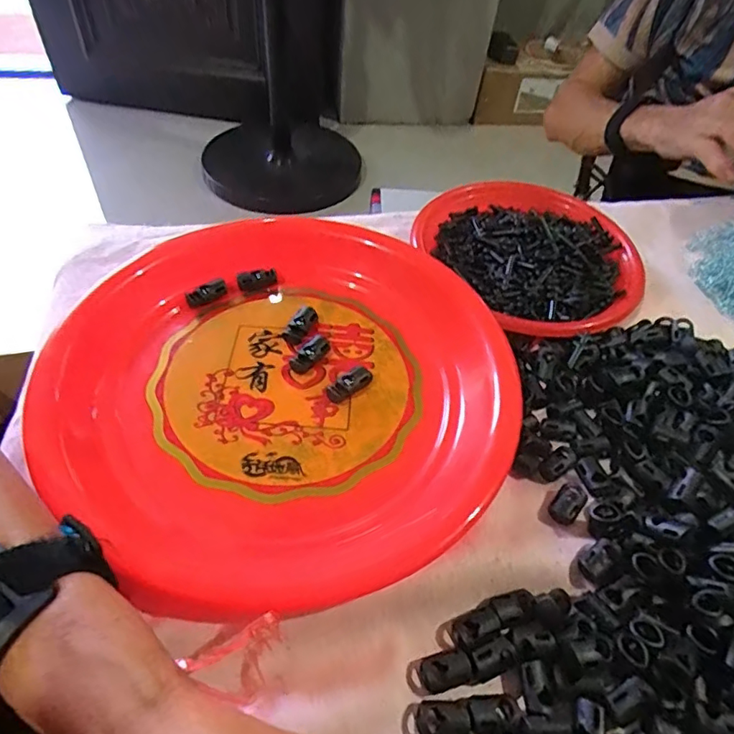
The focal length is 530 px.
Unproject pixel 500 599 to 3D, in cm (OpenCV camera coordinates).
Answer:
(6.2, 10.8, 24.6)

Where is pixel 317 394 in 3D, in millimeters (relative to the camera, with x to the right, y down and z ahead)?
(-29, 16, 311)

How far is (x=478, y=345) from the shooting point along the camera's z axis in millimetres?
325

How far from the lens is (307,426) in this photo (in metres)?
0.298

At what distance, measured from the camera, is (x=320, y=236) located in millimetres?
369

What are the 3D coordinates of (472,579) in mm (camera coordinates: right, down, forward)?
(49, 100, 249)

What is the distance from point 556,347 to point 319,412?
160 mm

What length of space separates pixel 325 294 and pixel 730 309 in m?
0.294

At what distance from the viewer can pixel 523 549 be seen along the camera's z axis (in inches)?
10.21

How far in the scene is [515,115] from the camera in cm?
157.4

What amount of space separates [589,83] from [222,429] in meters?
0.684

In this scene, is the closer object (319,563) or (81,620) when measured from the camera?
(81,620)

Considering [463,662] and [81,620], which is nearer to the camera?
[81,620]

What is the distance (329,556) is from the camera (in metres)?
0.249

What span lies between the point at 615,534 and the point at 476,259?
0.207 m

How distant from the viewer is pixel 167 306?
343 mm

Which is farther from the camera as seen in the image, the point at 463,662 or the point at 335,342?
the point at 335,342

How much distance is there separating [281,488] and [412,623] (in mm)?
91

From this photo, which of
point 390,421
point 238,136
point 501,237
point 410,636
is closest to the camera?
point 410,636

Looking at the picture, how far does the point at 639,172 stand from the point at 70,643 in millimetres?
710

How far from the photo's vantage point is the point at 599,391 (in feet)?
1.028

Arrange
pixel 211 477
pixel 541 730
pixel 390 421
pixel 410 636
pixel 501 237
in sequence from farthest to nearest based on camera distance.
1. pixel 501 237
2. pixel 390 421
3. pixel 211 477
4. pixel 410 636
5. pixel 541 730

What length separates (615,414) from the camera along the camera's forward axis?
30.3cm
